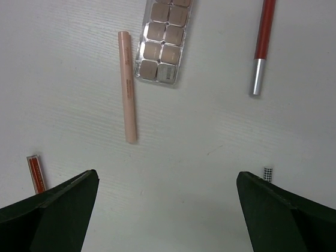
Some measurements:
Along the gripper's forward direction, how far do the fingertips have left to the pink pencil seen at (128, 87)? [centimetres] No need to be exact.
That'd be 15 cm.
What left-right shift would put the TCP in line with the pink pencil seen at (128, 87)? [centimetres] No need to be exact.
5 cm to the left, roughly.
